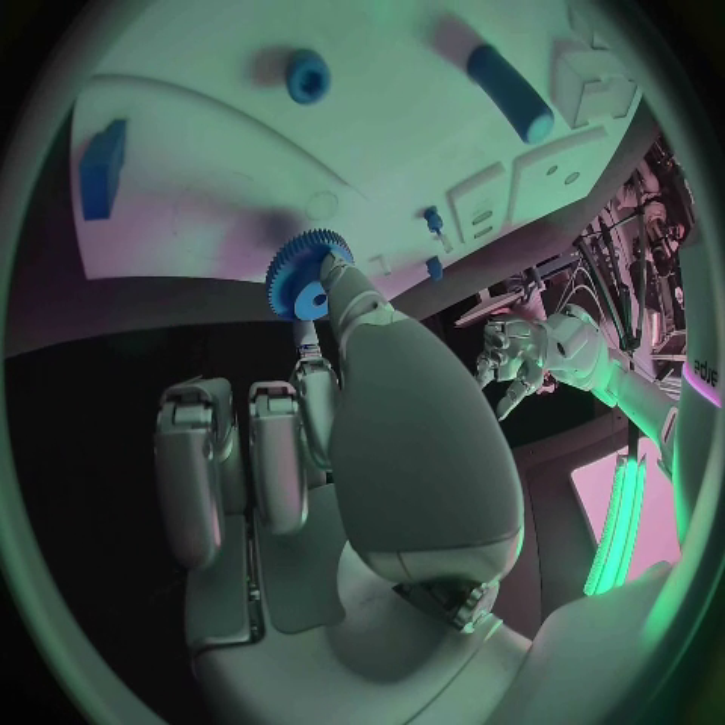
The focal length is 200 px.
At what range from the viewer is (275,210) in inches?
4.12

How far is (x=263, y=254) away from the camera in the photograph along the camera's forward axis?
13.5 centimetres

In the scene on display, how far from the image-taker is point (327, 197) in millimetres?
111

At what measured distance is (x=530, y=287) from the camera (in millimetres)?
1069

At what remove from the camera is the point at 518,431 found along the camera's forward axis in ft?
7.517

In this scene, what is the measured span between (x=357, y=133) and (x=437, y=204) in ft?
0.357

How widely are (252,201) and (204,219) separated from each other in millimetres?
28

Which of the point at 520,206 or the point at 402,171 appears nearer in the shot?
the point at 402,171

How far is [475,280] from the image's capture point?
1.444 ft

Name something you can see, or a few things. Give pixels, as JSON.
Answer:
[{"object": "gear", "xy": [308, 272]}]

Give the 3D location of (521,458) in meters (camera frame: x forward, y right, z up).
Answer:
(1.995, 2.125, -0.993)

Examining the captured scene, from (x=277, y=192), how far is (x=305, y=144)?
36 millimetres

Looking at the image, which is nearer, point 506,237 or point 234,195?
point 234,195

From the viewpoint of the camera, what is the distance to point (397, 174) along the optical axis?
10.0 centimetres

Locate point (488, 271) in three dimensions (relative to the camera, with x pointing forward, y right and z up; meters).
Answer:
(0.392, 0.303, 0.167)

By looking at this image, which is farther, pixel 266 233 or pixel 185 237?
pixel 266 233

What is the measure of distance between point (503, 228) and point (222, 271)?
31.9cm

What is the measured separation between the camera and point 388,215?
0.147 m
